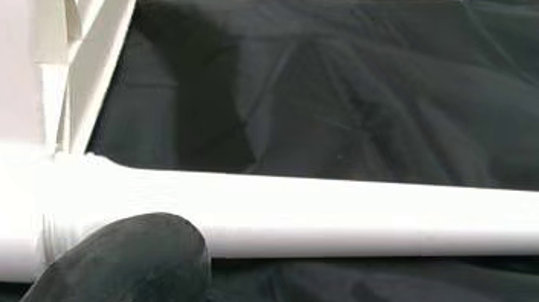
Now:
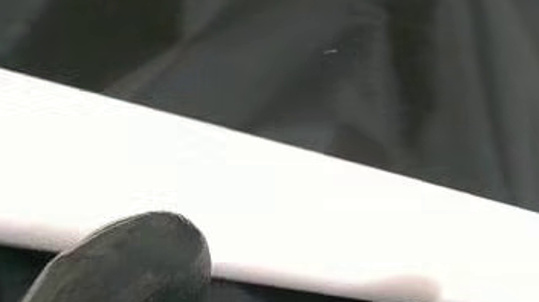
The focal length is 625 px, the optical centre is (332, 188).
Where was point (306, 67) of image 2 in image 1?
[326, 163]
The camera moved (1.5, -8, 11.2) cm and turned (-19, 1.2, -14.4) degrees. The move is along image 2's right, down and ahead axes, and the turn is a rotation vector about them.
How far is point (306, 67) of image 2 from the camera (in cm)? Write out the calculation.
In image 1: (326, 163)
Lens distortion: small
With the camera's turn undone = (326, 163) rotated by (19, -1.2, 14.4) degrees = (346, -56)
Parallax in y = -56 - 67 = -123 px
Pixels from centre = -56 - 188 = -244 px
Depth = (focal length × move down - pixels from centre × move ahead) / parallax = (625 × (-8) - (-244) × 11.2) / (-123) = (-5000 - (-2732.8)) / (-123) = -2267.2 / (-123) = 18.4 cm
